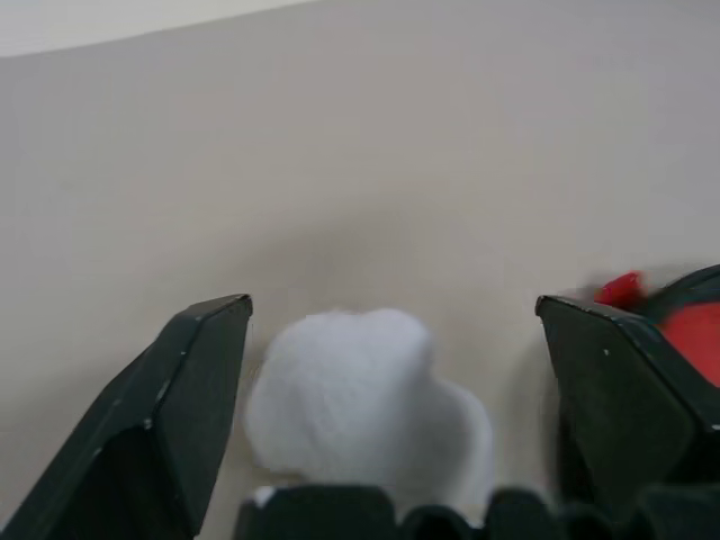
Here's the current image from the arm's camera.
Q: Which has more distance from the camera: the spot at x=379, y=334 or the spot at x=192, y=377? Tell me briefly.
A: It would be the spot at x=379, y=334.
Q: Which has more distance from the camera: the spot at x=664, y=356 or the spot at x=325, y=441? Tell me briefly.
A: It would be the spot at x=325, y=441.
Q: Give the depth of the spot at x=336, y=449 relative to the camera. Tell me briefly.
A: Approximately 10.1 centimetres.
